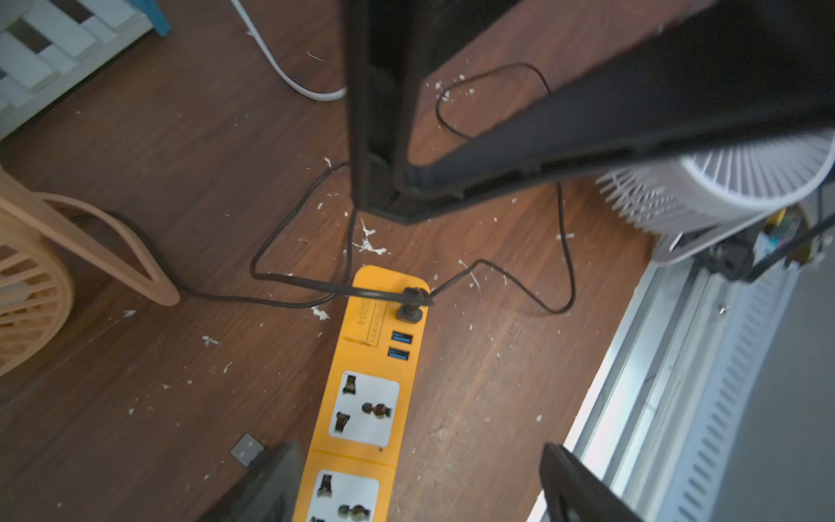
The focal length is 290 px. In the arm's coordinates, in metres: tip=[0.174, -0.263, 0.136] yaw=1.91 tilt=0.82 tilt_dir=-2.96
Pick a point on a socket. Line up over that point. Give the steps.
Socket: at (366, 399)
Spot straight below the gripper: (393, 413)
Error right in the picture ≈ -0.016 m
Error up in the picture ≈ 0.007 m
Picture right, in the arm's axes = (cos(yaw), sin(yaw)) = (cos(1.91), sin(1.91)) = (-0.333, 0.943)
Picture up, in the arm's axes = (-sin(yaw), cos(yaw)) = (-0.943, -0.333)
Move = error right × picture right + error up × picture up = -0.016 × (-0.333, 0.943) + 0.007 × (-0.943, -0.333) = (-0.001, -0.017) m
Target = tip + move = (0.174, -0.263) + (-0.001, -0.017) = (0.173, -0.280) m
Length of the move = √((-0.001)² + (-0.017)²) = 0.017 m
Lined up already (within 0.02 m)? 0.017 < 0.02, so yes
